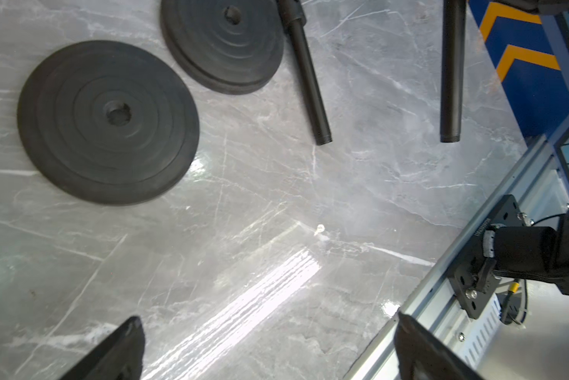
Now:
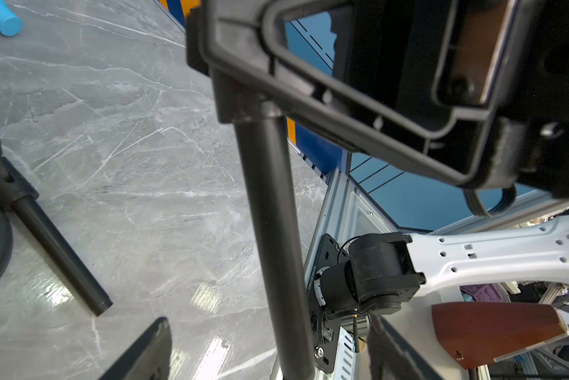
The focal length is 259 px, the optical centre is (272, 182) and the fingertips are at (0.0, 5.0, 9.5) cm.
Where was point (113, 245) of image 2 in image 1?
[335, 97]
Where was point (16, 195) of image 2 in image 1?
[296, 15]
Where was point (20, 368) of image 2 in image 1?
[271, 151]
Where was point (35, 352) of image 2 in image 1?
[280, 146]
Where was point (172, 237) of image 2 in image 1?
[376, 116]
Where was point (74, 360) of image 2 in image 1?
[299, 168]
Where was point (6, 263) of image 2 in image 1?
[275, 71]
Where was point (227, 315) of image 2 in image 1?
[401, 208]
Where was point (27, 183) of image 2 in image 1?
[302, 9]
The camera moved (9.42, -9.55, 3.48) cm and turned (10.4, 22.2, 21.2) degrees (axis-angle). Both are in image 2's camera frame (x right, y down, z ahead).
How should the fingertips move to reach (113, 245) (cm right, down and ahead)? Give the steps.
In image 1: (335, 97)
Lens distortion: small, but non-square pixels can throw off triangulation
Depth by eye ≈ 26.8 cm
Right of the camera ≈ -16.4 cm
Down from the camera ≈ 6.1 cm
Offset = (right, down, depth) − fingertips = (-16.4, 6.1, 26.8) − (0.0, 5.0, 9.5) = (-16.4, 1.1, 17.3) cm
Is that point where the fingertips would close? no
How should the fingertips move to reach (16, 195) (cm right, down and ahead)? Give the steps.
In image 1: (296, 15)
Lens distortion: small
With the camera's turn undone = (296, 15) rotated by (-10.4, -22.2, -21.2) degrees = (144, 85)
Parallax in x = 144 − 16 = 128 px
Pixels from centre = 144 − 272 = -128 px
Depth = (focal length × move right − pixels from centre × move ahead) ÷ parallax = (259 × 9.42 − (-128) × 3.48) ÷ 128 = (2439.78 − (-445.44)) ÷ 128 = 2885.22 ÷ 128 = 22.5 cm
Right of the camera = (x − centre x) × depth ÷ focal length = (16 − 272) × 22.5 ÷ 259 = -22.2 cm
Down from the camera = (y − centre y) × depth ÷ focal length = (195 − 182) × 22.5 ÷ 259 = 1.1 cm
Offset = (right, down, depth) − fingertips = (-22.2, 1.1, 22.5) − (0.0, 5.0, 9.5) = (-22.2, -3.9, 13.0) cm
Is that point where the fingertips would close? no
